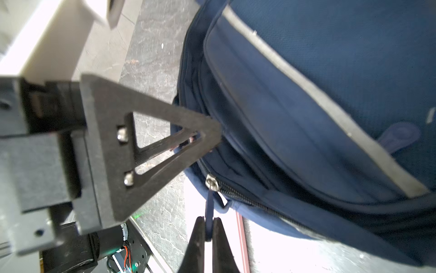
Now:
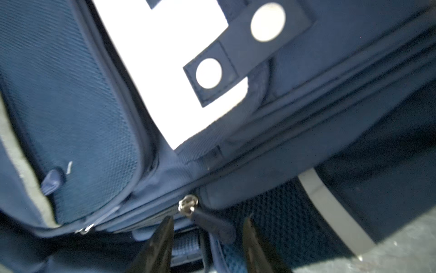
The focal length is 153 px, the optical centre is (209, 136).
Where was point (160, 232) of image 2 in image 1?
on the gripper
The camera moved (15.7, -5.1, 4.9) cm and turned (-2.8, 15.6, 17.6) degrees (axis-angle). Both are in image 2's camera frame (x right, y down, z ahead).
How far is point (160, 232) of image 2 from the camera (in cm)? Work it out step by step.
Same point in image 1: it moves with the camera, so can't triangulate
Depth ≈ 7.7 cm
